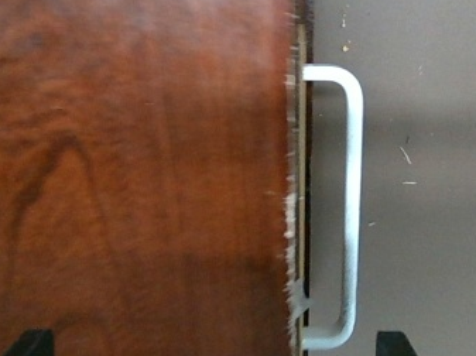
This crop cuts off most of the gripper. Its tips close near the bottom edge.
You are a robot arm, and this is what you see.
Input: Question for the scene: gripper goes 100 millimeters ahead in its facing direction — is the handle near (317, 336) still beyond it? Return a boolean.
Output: True
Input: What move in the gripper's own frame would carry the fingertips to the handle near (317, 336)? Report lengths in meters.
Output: 0.050 meters right; 0.071 meters down; 0.157 meters forward.
